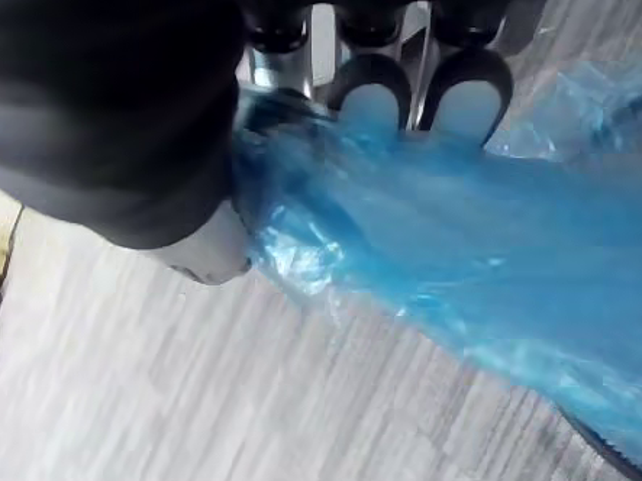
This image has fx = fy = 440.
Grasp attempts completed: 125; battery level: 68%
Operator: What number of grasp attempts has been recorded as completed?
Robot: A total of 125 grasp attempts has been completed.
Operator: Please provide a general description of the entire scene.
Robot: A robotic hand with black and metallic fingers is positioned at the top and left of the view. Beside it lies crumpled, translucent blue plastic film. The surface beneath is pale grey with a streaked, wood-like grain.
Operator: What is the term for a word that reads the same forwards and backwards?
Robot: Such a word is called a palindrome.
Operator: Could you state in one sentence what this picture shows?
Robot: The picture shows a mechanical hand touching thin blue plastic above a light grey, wood-grained surface.
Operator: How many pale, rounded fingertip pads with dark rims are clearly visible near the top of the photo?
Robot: Two such fingertip pads are clearly visible.
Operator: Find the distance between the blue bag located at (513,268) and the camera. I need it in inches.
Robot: 3.3
